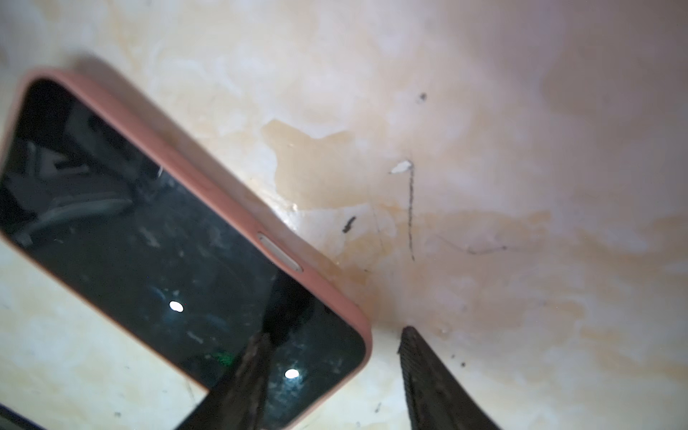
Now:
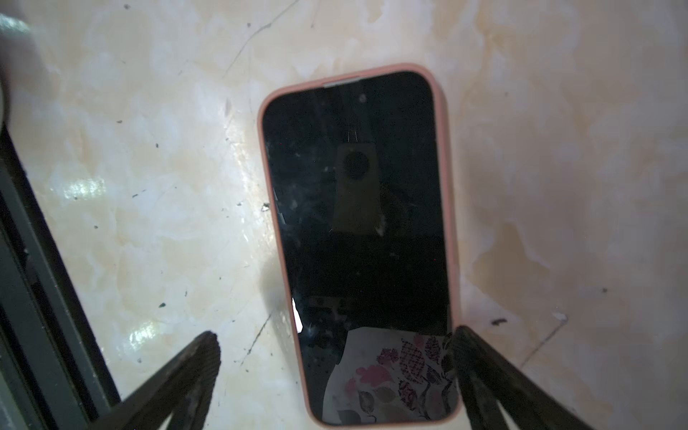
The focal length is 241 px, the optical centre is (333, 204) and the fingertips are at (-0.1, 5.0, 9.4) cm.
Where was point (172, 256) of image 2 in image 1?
[88, 375]
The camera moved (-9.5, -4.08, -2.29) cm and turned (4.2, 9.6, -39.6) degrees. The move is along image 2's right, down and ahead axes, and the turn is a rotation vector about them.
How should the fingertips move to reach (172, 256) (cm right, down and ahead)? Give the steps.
In image 1: (88, 375)
Lens distortion: small
With the camera's turn undone = (88, 375) rotated by (-4.2, -9.6, 39.6) degrees = (-106, 175)
Disparity in x = -106 - 172 = -278 px
Pixels from centre = -106 - 333 = -439 px
Depth = (focal length * move right - pixels from centre * move ahead) / disparity = (241 * (-9.5) - (-439) * (-2.29)) / (-278) = (-2289.5 - 1005.31) / (-278) = -3294.81 / (-278) = 11.9 cm
Right of the camera ~ -8.0 cm
Down from the camera ~ 2.4 cm
From the fingertips = (right, down, depth) - fingertips = (-8.0, 2.4, 11.9) - (-0.1, 5.0, 9.4) = (-7.9, -2.6, 2.5) cm
Between the fingers? no
